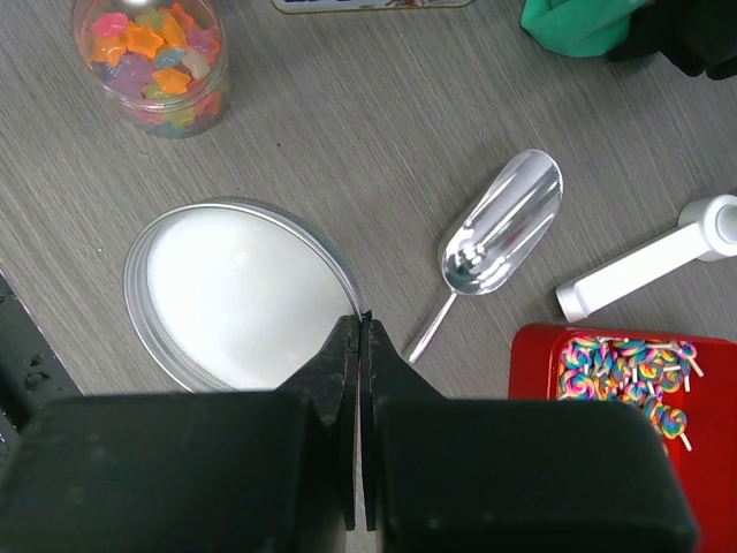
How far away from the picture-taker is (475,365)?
366 mm

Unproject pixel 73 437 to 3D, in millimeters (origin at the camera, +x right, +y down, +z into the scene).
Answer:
(-23, 13, 35)

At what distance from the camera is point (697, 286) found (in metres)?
0.424

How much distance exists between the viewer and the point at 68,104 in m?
0.298

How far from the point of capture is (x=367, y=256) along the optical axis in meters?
0.346

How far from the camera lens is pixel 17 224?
290mm

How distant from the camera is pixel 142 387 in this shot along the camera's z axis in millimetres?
307

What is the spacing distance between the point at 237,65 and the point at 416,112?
0.138 m

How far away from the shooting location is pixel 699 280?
0.425 m

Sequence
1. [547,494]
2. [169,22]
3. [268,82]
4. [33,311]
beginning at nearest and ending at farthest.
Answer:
[547,494] → [169,22] → [33,311] → [268,82]

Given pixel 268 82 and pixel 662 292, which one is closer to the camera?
pixel 268 82

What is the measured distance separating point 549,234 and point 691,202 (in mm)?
156

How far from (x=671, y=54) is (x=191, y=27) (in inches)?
14.05

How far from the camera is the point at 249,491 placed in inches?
1.26

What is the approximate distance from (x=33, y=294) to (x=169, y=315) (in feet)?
0.636

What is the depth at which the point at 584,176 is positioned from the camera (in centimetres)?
39.4

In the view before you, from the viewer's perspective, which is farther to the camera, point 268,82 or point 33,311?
point 268,82

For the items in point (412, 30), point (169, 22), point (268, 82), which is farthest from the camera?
point (412, 30)

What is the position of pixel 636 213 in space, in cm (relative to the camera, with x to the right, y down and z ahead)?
(24.2, -5.7, 40.7)

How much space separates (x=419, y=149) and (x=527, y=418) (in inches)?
13.43

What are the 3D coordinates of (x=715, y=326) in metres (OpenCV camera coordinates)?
(0.333, 0.049, 0.429)

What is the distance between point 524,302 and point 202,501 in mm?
374

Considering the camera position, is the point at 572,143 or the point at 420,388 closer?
the point at 420,388
